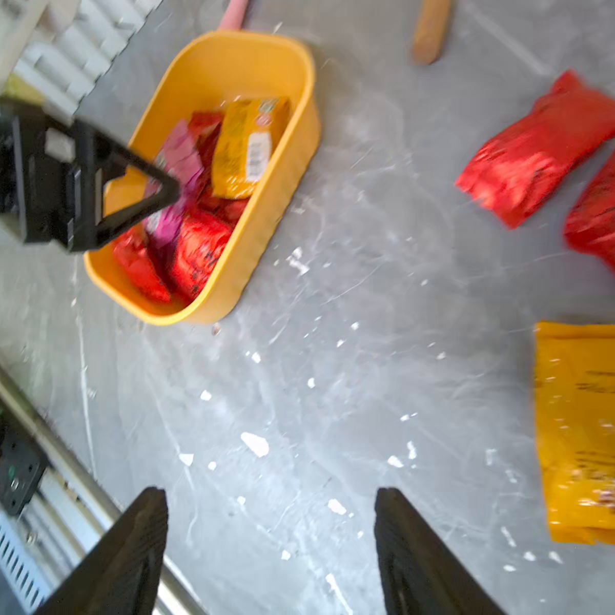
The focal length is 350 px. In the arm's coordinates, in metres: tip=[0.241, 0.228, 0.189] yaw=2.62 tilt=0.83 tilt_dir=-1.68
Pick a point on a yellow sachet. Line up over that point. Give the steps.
Yellow sachet: at (608, 402)
Where the gripper would land: (365, 449)
Offset right in the image: about 0.133 m
Offset up in the image: about 0.029 m
Image right, in the arm's axes = (cos(yaw), sin(yaw)) = (cos(2.62), sin(2.62)) = (-0.867, 0.498)
Image up, in the arm's axes = (-sin(yaw), cos(yaw)) = (-0.498, -0.867)
Move = offset right * image right + offset up * image up = 0.133 * (-0.867, 0.498) + 0.029 * (-0.498, -0.867) = (-0.130, 0.041) m
New position = tip + move = (0.241, 0.228) + (-0.130, 0.041) = (0.111, 0.269) m
Length of the move = sqrt((-0.130)^2 + 0.041^2) = 0.136 m
Lined up to begin with (within 0.02 m)? 0.136 >= 0.02, so no
